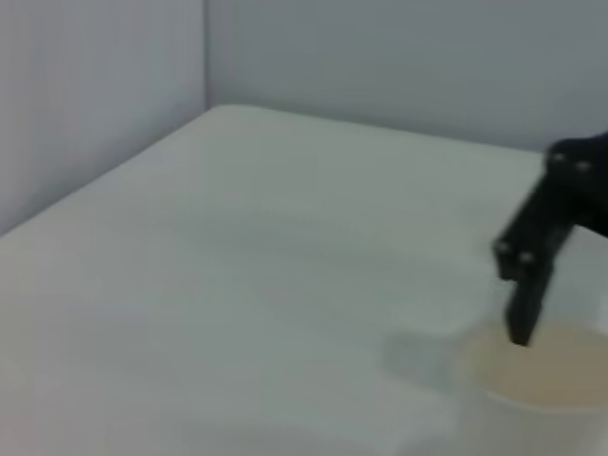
Query: how far away is the spot at (103, 197) from the camera in this shot
[millimetres]
Result: 733
Query: camera to the cup near (538, 446) distance pls
[millimetres]
Result: 374
Query: Depth comparison between the spot at (357, 230) and the spot at (184, 361): which is farther?
Result: spot at (357, 230)
Query: Is the spot at (442, 428) located more distant from the camera compared to the spot at (276, 2)?
Result: Nope
Query: Give me the depth of the spot at (354, 354). [millimetres]
Result: 558
